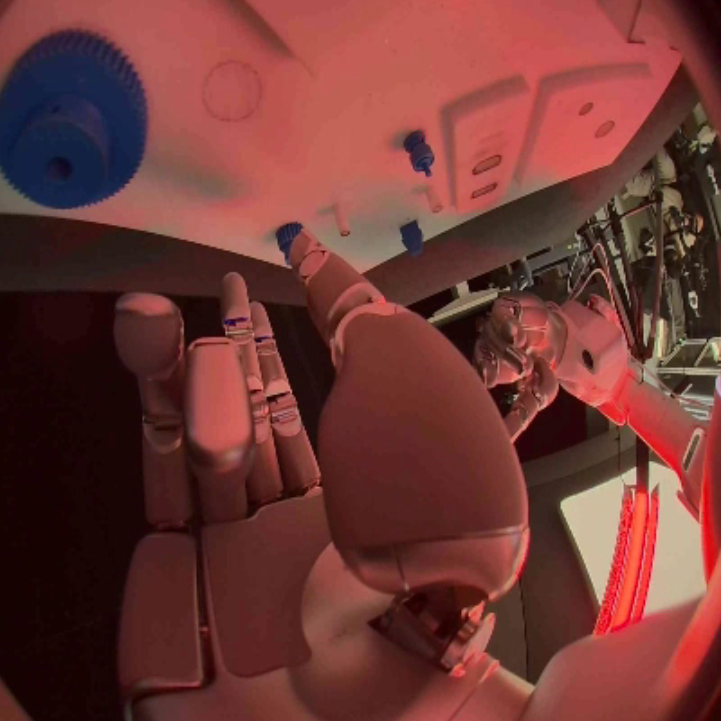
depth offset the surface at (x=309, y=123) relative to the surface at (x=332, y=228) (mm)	-97
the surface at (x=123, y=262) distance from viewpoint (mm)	110
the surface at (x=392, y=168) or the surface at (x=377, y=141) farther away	surface at (x=392, y=168)
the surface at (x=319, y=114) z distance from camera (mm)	87
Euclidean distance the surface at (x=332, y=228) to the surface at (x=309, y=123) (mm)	97
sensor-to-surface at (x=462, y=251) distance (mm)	366
